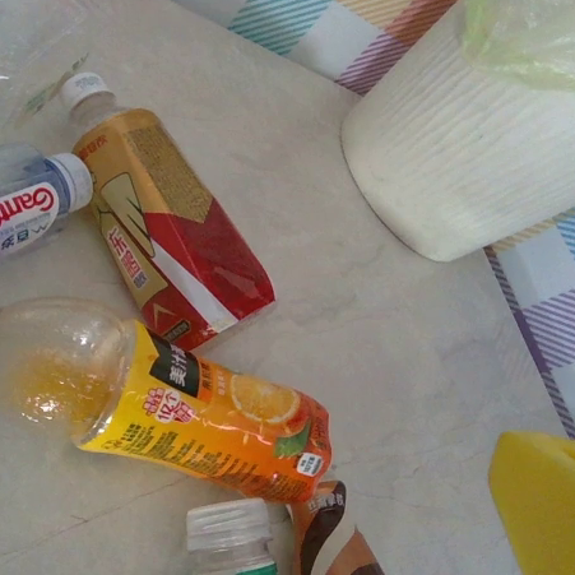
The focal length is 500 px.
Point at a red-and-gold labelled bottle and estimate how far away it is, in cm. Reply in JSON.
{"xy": [172, 236], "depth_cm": 26.6}
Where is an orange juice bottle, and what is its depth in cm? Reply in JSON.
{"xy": [204, 416], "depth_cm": 23.0}
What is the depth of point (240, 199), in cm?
41.1
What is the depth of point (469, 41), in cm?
39.8
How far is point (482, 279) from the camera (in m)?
0.625
